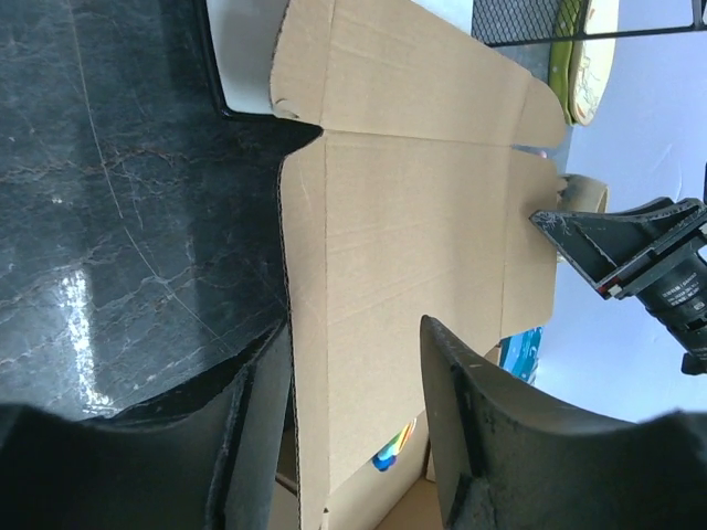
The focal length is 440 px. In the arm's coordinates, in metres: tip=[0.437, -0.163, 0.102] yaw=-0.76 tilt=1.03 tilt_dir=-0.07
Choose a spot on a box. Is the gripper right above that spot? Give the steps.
Box: at (409, 203)
Spot straight below the gripper: (202, 271)
Error right in the image ≈ 0.098 m
Error up in the image ≈ 0.024 m
Image right, in the arm's axes = (cos(yaw), sin(yaw)) = (cos(-0.76), sin(-0.76)) = (0.725, -0.689)
Image up, in the arm's axes = (-sin(yaw), cos(yaw)) = (0.689, 0.725)
Move = error right × image right + error up × image up = 0.098 × (0.725, -0.689) + 0.024 × (0.689, 0.725) = (0.088, -0.050) m
Goal = tip + move = (0.437, -0.163) + (0.088, -0.050) = (0.525, -0.213) m
Distance to move = √(0.088² + (-0.050)²) = 0.101 m
Lined up (within 0.02 m)? 0.101 ≥ 0.02, so no
